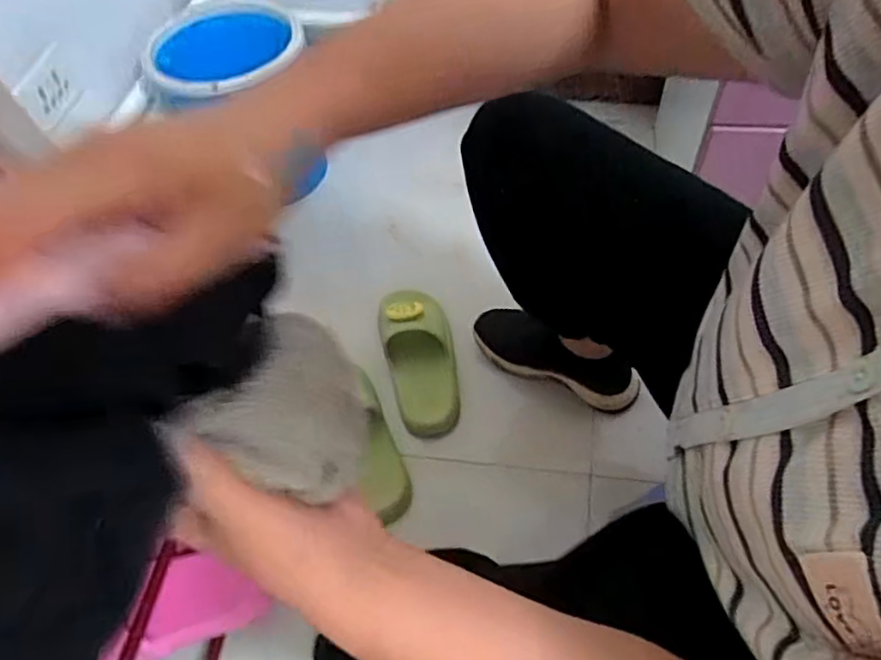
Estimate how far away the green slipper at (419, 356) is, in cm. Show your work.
Edge pixels: (406, 290), (437, 439)
Actual span across the view ≈ 22.0 cm
Apparent span = sqrt((437 - 406)^2 + (439 - 290)^2) = 152 px
Focal length ≈ 640 px
Distance = focal length * actual span / apparent span = 640 * 22.0 / 152 = 92.6 cm
